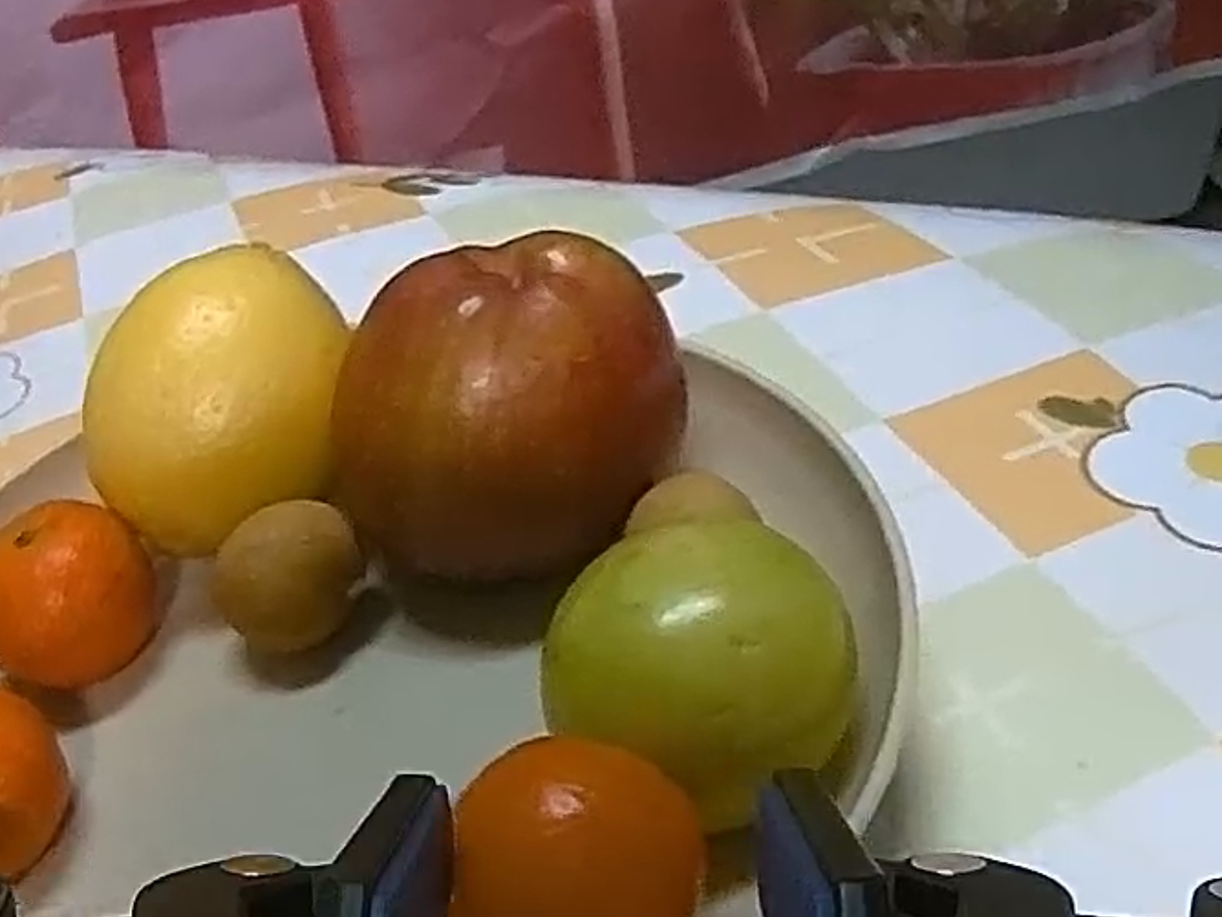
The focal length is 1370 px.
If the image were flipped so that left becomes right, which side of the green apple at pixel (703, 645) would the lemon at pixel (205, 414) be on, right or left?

right

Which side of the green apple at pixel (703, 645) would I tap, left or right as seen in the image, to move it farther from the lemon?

left

